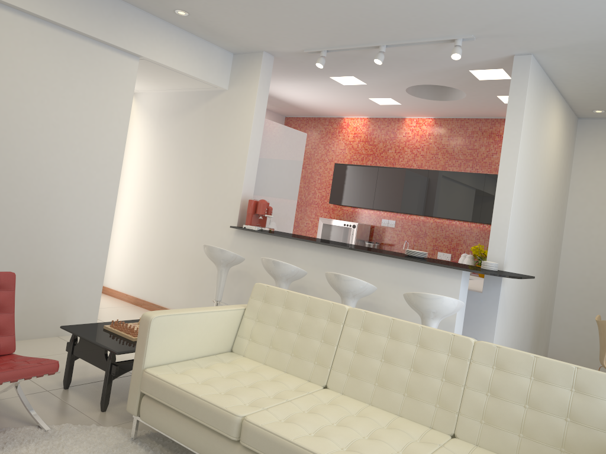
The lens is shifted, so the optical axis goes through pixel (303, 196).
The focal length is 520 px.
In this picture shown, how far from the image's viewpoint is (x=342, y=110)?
8.36 m

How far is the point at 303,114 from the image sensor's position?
30.1 feet

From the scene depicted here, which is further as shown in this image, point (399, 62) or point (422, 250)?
point (422, 250)

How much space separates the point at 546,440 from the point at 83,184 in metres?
4.21

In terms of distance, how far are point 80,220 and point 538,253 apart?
4.71m

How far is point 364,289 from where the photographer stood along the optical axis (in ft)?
14.0

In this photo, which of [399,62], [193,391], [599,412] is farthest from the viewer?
[399,62]

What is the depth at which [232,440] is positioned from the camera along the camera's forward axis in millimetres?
2565

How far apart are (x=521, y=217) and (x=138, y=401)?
374cm

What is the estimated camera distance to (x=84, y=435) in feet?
9.87

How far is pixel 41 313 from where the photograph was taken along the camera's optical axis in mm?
4687

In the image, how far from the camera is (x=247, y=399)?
2.77 meters

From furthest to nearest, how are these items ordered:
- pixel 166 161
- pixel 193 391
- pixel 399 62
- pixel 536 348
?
pixel 166 161
pixel 536 348
pixel 399 62
pixel 193 391

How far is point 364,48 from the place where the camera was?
5241 mm

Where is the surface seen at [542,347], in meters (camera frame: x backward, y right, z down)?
(-6.30, 2.88, 1.82)

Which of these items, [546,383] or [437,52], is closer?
[546,383]

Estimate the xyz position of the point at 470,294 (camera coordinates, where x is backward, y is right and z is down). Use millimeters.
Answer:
(-4818, 1537, 902)

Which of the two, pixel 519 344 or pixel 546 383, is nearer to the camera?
pixel 546 383

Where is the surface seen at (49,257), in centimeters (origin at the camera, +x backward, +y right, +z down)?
(-470, -227, 55)

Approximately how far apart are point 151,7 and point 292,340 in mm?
3483

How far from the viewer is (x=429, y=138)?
25.9 feet

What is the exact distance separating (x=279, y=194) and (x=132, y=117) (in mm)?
2370

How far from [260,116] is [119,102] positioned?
5.04 feet
